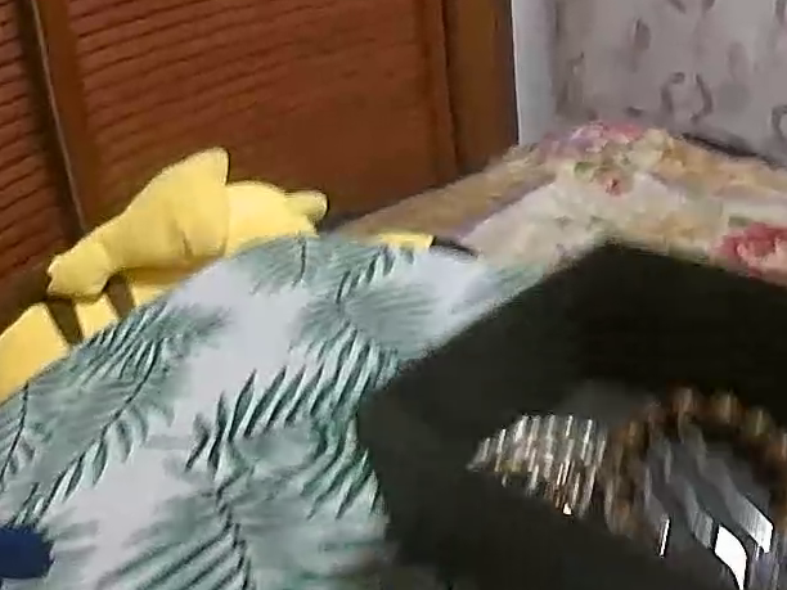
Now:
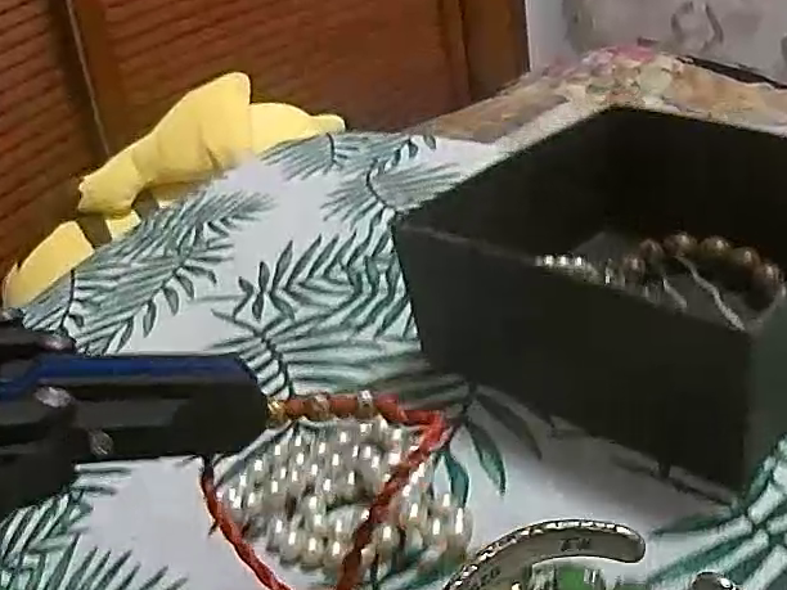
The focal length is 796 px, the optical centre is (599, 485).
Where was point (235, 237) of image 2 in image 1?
[194, 363]
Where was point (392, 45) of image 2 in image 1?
[378, 118]
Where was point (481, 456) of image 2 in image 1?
out of view
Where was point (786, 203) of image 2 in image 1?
out of view
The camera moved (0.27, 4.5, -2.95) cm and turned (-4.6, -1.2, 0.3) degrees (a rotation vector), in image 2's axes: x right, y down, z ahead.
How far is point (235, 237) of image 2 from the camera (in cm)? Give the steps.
In image 1: (194, 363)
Lens distortion: too large to triangulate
Estimated depth ≈ 38.0 cm
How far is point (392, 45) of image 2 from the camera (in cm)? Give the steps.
In image 1: (378, 118)
Lens distortion: too large to triangulate
Estimated depth ≈ 117.0 cm
